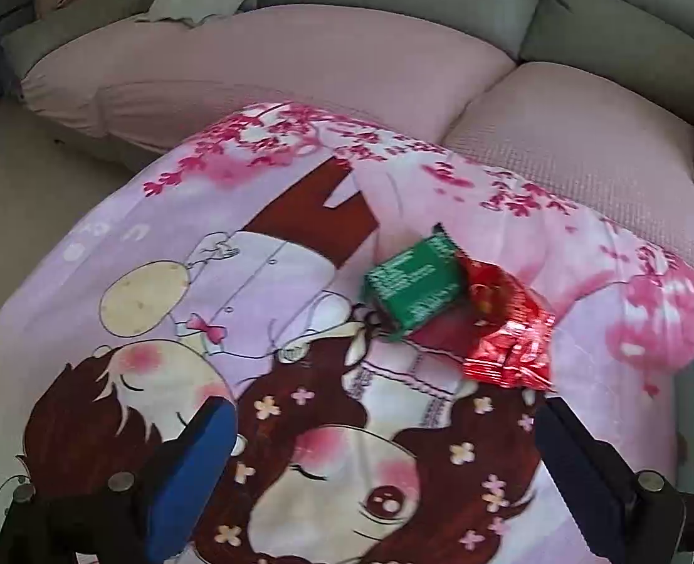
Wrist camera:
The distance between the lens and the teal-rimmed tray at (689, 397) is 0.170 meters.
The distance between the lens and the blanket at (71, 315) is 0.216 meters.
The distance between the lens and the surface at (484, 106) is 0.466 meters.
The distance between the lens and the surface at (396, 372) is 0.210 meters.
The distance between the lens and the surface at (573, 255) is 0.264 meters.
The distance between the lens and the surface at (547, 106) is 0.445 meters.
